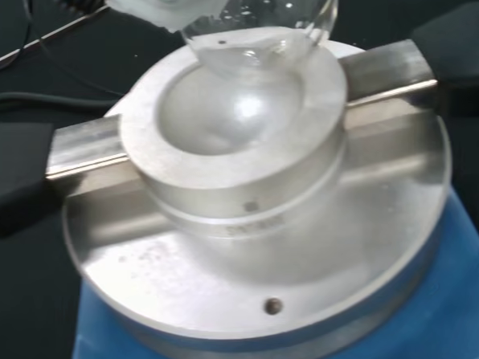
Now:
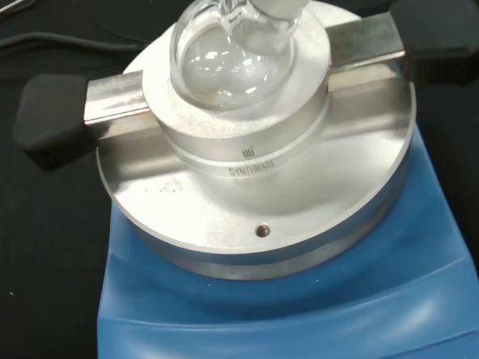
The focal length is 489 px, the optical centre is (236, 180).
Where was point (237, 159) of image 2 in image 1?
[237, 214]
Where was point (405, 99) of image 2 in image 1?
[435, 137]
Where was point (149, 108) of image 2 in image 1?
[127, 157]
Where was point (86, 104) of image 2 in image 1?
[50, 156]
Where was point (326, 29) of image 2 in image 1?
[339, 60]
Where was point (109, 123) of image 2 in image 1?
[78, 177]
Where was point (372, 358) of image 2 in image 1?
out of view
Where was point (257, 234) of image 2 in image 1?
[265, 310]
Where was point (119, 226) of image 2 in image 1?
[90, 303]
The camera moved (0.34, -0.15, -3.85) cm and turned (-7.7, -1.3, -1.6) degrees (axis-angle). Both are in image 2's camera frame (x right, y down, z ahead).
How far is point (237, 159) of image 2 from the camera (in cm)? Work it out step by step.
Same point in image 1: (237, 214)
Lens distortion: small
Corrected for the turn = (237, 214) rotated by (7.7, 1.3, 1.6) degrees = (248, 148)
Disparity in x = 248 - 237 = 11 px
Pixels from centre = 248 - 236 = 12 px
Depth = (focal length · move right - pixels from centre · move ahead) / disparity = (489 · 0.34 - 12 · (-3.85)) / 11 = (166.26 - (-46.2)) / 11 = 212.46 / 11 = 19.3 cm
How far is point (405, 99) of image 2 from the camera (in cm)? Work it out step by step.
Same point in image 1: (435, 137)
Lens distortion: small
Corrected for the turn = (435, 137) rotated by (7.7, 1.3, 1.6) degrees = (454, 75)
Disparity in x = 454 - 405 = 49 px
Pixels from centre = 454 - 236 = 218 px
Depth = (focal length · move right - pixels from centre · move ahead) / disparity = (489 · 0.34 - 218 · (-3.85)) / 49 = (166.26 - (-839.3)) / 49 = 1005.56 / 49 = 20.5 cm
